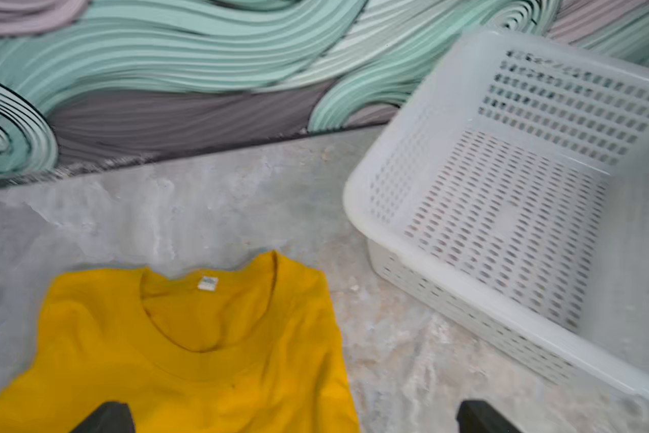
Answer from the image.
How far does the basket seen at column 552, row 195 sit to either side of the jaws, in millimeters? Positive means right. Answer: +294
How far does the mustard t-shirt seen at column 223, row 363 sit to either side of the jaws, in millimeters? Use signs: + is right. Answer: -57
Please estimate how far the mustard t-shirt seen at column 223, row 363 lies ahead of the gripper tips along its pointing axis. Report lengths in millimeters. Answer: 132
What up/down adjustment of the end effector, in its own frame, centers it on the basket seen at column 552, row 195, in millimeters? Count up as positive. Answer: -65
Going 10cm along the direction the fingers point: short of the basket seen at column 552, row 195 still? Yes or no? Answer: yes
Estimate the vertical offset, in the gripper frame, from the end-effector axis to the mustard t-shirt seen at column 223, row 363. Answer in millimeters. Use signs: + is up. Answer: -129
